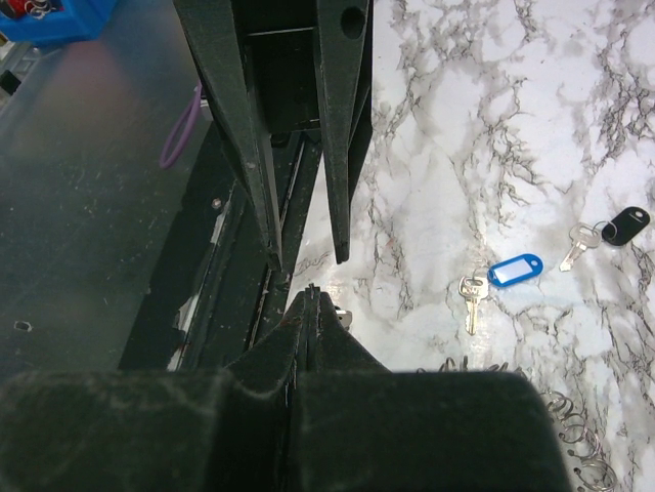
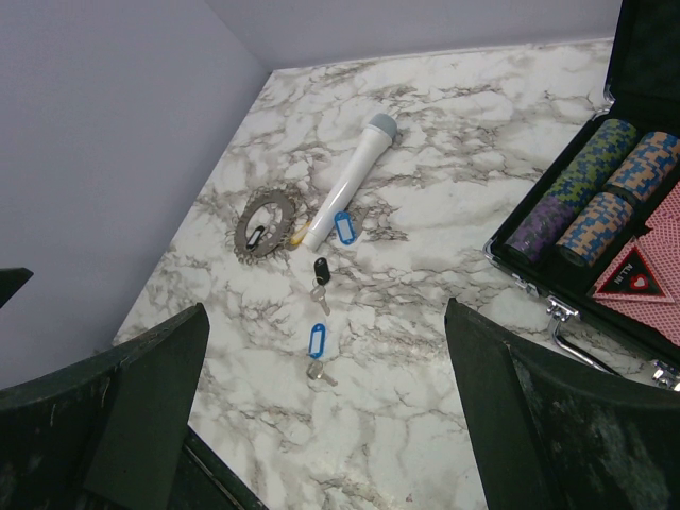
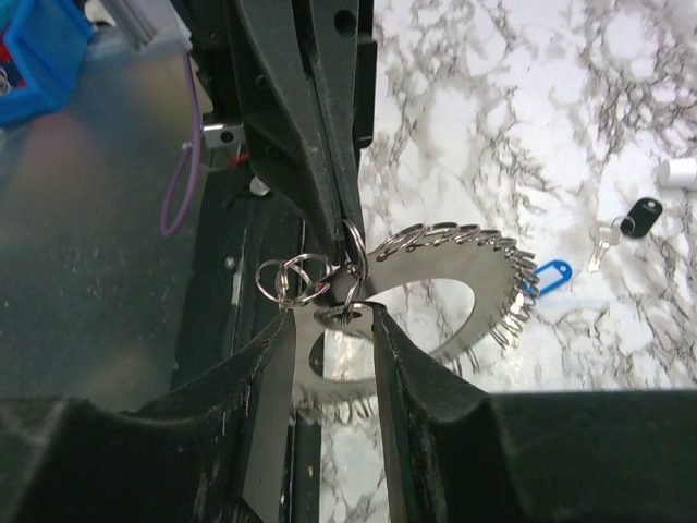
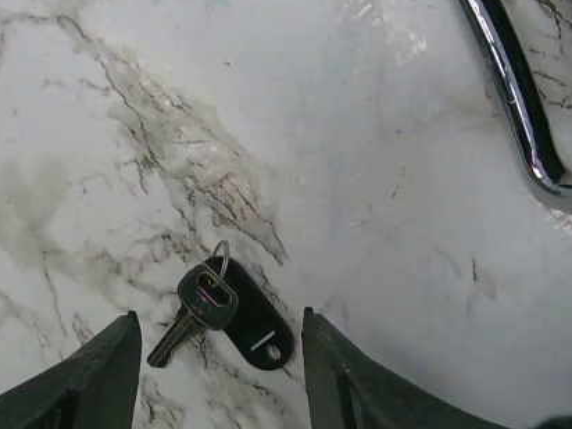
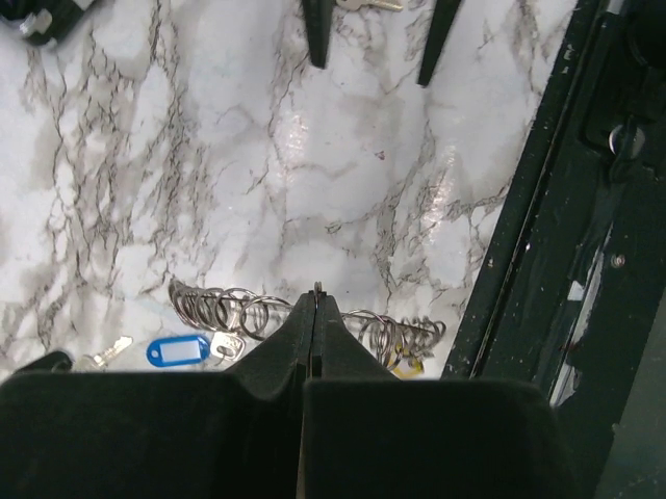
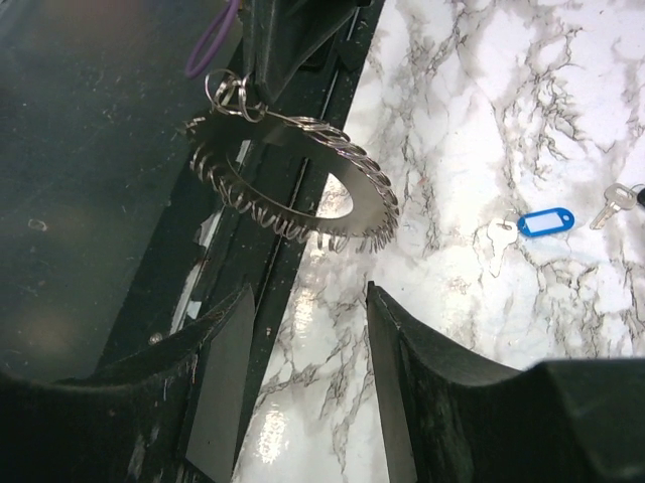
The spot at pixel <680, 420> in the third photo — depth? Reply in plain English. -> About 1.3 inches from the camera.
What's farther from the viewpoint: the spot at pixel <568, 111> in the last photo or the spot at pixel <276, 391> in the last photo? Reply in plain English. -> Farther: the spot at pixel <568, 111> in the last photo
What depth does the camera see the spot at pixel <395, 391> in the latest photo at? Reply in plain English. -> The camera is 3.6 inches from the spot at pixel <395, 391> in the latest photo.
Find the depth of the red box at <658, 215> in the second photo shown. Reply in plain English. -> I'd estimate 15.1 inches.
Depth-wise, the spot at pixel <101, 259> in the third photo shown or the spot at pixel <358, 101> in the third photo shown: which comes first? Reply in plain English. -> It looks like the spot at pixel <358, 101> in the third photo shown is nearer.
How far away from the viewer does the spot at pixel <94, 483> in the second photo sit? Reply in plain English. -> Roughly 3.2 inches from the viewpoint.
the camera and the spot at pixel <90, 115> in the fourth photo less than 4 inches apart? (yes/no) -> No.
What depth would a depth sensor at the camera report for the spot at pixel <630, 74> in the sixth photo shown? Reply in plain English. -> Roughly 15.5 inches.
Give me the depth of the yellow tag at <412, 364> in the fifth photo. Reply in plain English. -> 12.9 inches, roughly.
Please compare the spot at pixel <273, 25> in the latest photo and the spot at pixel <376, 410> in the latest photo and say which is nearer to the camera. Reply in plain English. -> That would be the spot at pixel <273, 25> in the latest photo.
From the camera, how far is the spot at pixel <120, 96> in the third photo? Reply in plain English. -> Around 25.7 inches.
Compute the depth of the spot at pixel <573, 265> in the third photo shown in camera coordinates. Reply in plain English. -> About 14.9 inches from the camera.
